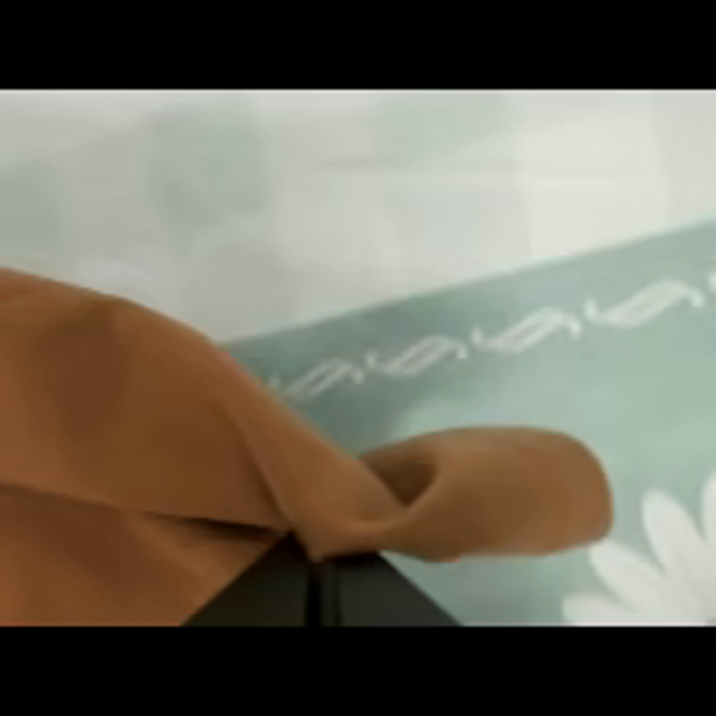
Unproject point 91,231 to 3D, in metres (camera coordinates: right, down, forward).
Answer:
(-0.087, -0.066, 0.289)

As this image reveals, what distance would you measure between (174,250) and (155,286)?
1.6cm

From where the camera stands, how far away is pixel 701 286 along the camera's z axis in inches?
9.09

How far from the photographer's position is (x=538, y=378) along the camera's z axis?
0.812ft

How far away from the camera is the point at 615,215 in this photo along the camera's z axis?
0.237 meters

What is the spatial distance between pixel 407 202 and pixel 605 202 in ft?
0.211

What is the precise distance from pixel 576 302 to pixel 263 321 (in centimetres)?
11.0

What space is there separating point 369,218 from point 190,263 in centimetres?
7.1

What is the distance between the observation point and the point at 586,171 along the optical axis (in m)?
0.239

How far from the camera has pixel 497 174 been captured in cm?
24.6

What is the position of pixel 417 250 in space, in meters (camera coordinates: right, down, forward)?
(0.037, -0.051, 0.255)

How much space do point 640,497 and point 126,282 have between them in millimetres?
203

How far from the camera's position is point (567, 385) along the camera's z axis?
0.246 meters

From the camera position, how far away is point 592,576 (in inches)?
9.90

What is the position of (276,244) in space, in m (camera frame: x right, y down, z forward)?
(-0.013, -0.056, 0.268)

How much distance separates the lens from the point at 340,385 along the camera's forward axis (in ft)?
0.873

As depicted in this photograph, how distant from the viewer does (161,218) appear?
0.280 m

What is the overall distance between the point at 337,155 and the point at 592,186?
0.285 ft
